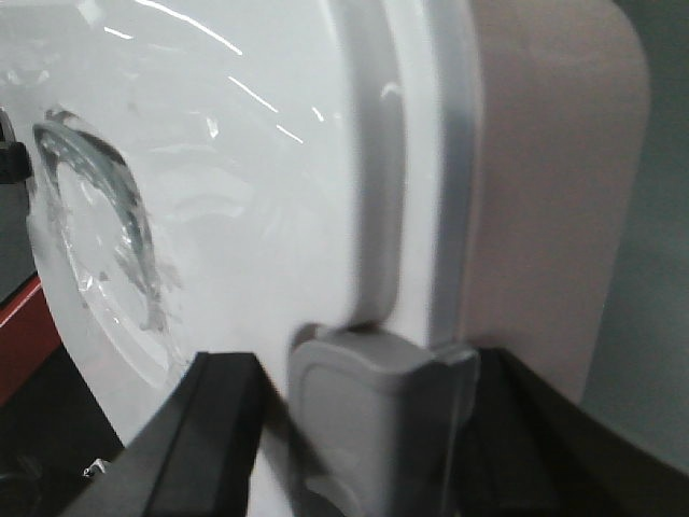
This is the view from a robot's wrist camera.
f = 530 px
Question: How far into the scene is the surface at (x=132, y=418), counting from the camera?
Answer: Close to 27.4 cm.

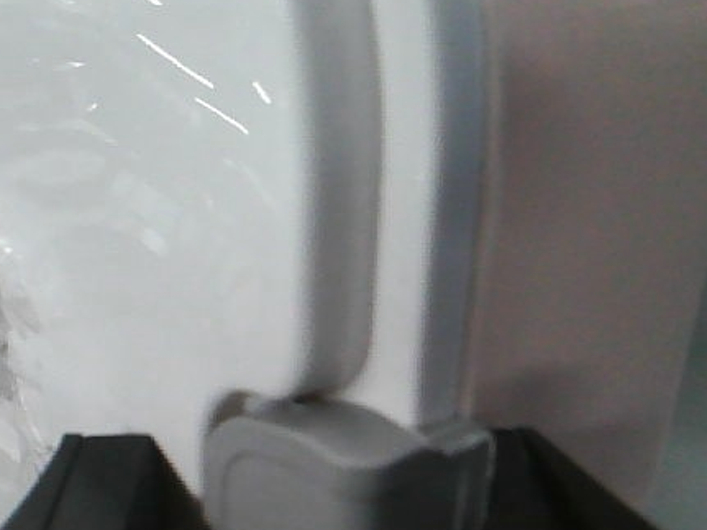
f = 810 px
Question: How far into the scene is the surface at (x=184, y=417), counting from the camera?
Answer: Close to 11.5 cm.

